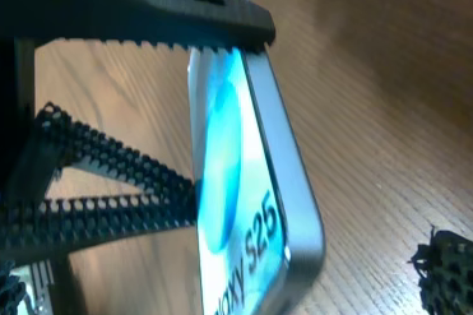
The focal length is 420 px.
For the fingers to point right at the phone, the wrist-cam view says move up.
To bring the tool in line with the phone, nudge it right.
